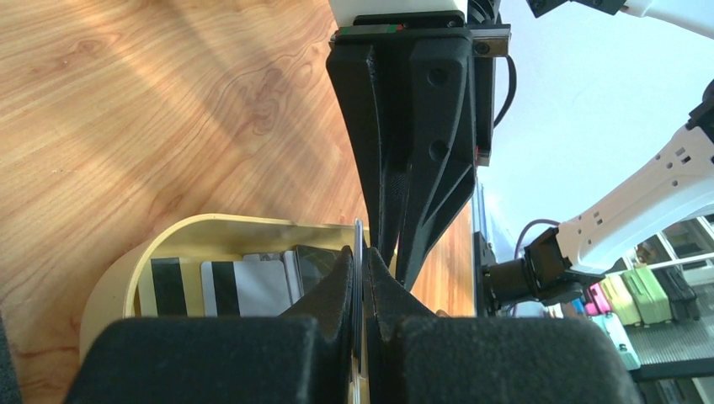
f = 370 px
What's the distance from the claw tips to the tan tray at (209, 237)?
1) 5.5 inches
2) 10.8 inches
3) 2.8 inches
3
